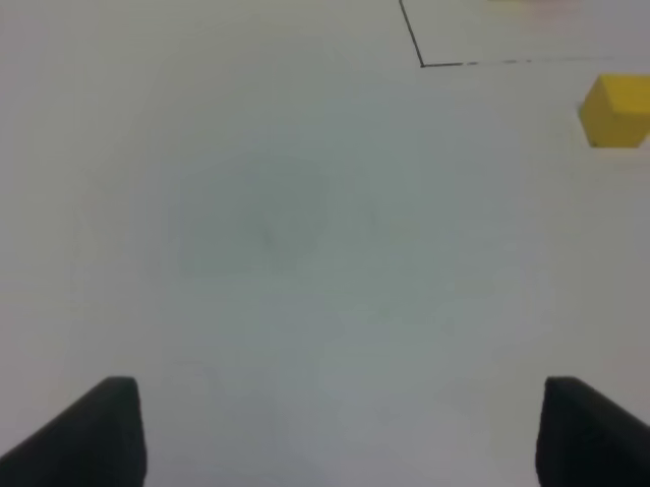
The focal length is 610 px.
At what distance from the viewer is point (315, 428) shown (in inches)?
12.85

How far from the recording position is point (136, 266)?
376mm

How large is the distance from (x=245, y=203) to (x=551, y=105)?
0.253 meters

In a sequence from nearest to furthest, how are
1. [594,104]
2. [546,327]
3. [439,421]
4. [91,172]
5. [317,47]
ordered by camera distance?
1. [439,421]
2. [546,327]
3. [91,172]
4. [594,104]
5. [317,47]

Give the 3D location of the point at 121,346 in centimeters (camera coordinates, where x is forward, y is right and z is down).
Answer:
(34.6, -11.3, 5.7)

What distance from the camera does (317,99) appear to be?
1.541 feet

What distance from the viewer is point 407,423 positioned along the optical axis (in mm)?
331

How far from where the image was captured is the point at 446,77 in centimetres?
49.2

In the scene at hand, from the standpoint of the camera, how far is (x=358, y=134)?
0.452 m

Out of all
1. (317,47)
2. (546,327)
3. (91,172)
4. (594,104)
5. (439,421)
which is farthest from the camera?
(317,47)

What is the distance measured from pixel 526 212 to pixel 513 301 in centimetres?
7.2

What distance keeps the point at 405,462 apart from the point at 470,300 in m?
0.109

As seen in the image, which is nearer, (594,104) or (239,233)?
(239,233)

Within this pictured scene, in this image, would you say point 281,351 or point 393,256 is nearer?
point 281,351

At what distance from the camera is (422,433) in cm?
32.8

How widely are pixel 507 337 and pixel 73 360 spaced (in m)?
0.246

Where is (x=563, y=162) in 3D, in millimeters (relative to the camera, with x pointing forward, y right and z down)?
(448, 172, -59)

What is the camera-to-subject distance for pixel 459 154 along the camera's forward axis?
0.447 m

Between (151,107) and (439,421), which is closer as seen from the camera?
(439,421)

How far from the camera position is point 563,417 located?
0.108 meters

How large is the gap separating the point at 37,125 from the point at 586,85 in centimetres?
41.6

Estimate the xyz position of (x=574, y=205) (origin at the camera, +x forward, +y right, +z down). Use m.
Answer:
(0.426, 0.171, -0.026)

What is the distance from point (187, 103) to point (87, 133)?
0.073 meters
